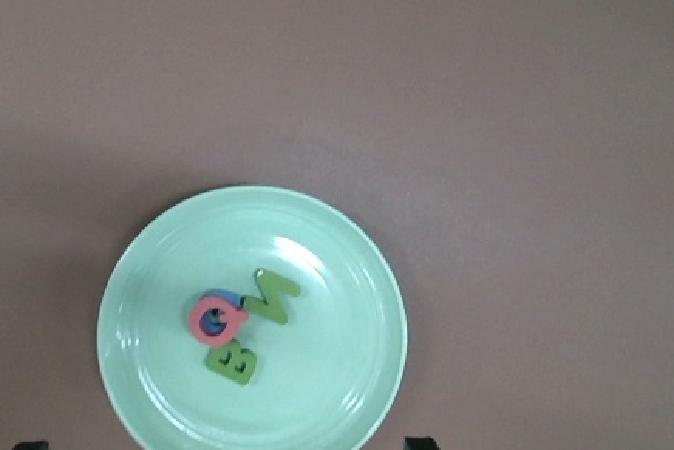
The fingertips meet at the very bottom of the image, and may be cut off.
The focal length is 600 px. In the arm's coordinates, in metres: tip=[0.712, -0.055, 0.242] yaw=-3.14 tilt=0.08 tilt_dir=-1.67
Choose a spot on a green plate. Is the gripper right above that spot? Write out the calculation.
Green plate: at (274, 430)
Where the gripper would land: (244, 310)
Offset right in the picture ≈ 0.019 m
Offset up in the picture ≈ -0.083 m
Picture right, in the arm's axes = (cos(yaw), sin(yaw)) = (cos(-3.14), sin(-3.14)) = (-1.000, -0.002)
Picture up, in the arm's axes = (-sin(yaw), cos(yaw)) = (0.002, -1.000)
Move = offset right * picture right + offset up * picture up = 0.019 * (-1.000, -0.002) + (-0.083) * (0.002, -1.000) = (-0.019, 0.083) m
Target = tip + move = (0.712, -0.055) + (-0.019, 0.083) = (0.693, 0.028) m
Distance to move = sqrt((-0.019)^2 + 0.083^2) = 0.085 m
Lined up (within 0.02 m)? 0.085 >= 0.02, so no
